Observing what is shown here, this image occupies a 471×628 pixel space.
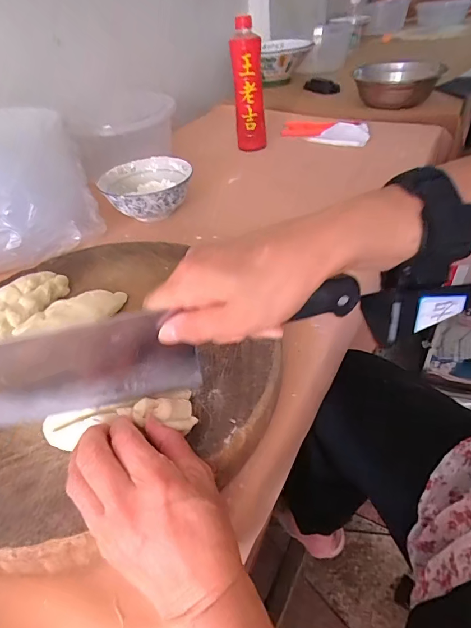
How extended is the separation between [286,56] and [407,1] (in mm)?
1048

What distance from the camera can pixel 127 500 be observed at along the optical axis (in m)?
0.218

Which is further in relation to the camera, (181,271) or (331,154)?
(331,154)

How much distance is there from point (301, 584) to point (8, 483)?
2.601 ft

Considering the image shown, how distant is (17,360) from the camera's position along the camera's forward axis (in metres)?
0.244

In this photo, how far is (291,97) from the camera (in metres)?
1.051

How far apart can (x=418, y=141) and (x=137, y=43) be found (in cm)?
101.9

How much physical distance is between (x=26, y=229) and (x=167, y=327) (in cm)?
38.4

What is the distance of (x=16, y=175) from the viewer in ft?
1.683

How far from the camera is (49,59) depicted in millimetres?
808

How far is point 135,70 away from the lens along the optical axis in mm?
1435

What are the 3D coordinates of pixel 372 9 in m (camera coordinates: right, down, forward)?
(0.556, -1.236, 1.599)

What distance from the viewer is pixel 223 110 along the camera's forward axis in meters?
1.016

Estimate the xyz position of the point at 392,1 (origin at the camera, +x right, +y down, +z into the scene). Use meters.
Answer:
(0.640, -1.274, 1.610)

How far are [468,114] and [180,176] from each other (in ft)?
2.373

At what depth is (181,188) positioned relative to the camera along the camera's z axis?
23.58 inches

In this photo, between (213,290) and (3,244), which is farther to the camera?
(3,244)

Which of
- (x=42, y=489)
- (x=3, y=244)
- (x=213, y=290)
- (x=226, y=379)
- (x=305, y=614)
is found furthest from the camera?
(x=305, y=614)

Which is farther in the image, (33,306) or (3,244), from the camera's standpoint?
(3,244)

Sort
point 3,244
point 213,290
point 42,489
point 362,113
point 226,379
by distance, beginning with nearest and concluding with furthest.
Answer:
point 213,290, point 42,489, point 226,379, point 3,244, point 362,113

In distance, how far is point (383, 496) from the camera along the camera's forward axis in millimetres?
542

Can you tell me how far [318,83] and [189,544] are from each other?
125.5 centimetres

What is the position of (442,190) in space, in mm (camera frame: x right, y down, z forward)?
(124, -74, 236)
